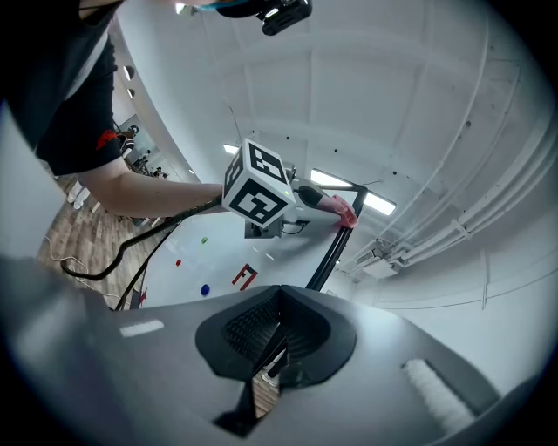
I want to know how far the point at (360, 287) is from the point at (370, 167).
A. 16 feet
B. 11 feet
C. 7 feet
D. 24 feet
A

depth from camera for the point at (310, 145)
A. 4 feet
B. 9 feet
C. 2 feet
B

What's the z-distance of the point at (360, 287) from the camera?
A. 15 feet
B. 10 feet
A

Which is at a greater distance from the camera, the point at (201, 292) or the point at (355, 161)?
A. the point at (201, 292)
B. the point at (355, 161)
B

